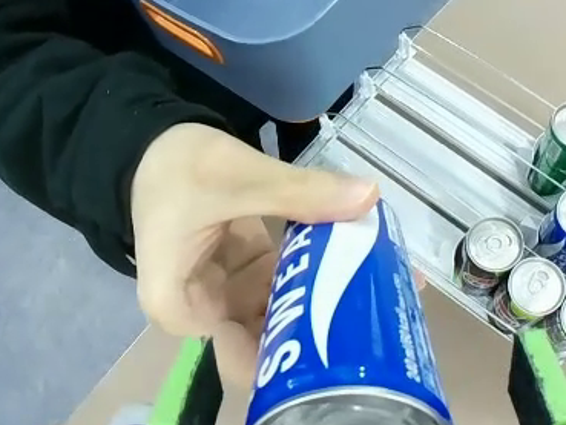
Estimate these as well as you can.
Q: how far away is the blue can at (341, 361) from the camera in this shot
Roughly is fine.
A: 14 centimetres
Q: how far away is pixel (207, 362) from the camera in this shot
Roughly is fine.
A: 14 centimetres
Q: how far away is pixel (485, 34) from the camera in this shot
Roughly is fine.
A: 66 centimetres
